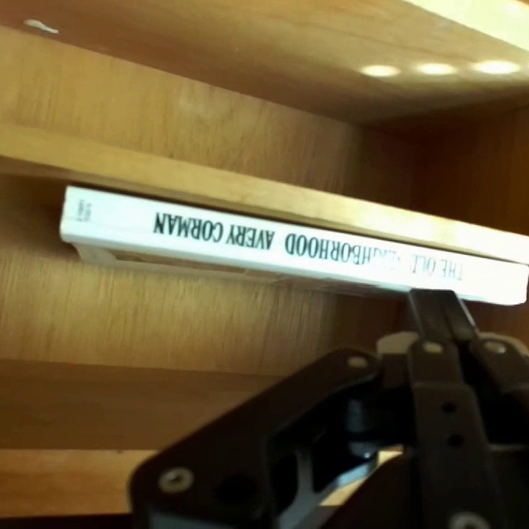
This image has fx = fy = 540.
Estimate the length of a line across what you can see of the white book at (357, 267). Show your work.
Actual size ≈ 17.9 cm
Opposite edges: (61, 221), (525, 294)
Size in the image = √((525 − 61)² + (294 − 221)²) = 470 px
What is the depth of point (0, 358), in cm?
26.3
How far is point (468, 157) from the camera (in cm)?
30.7
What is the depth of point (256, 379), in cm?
29.8
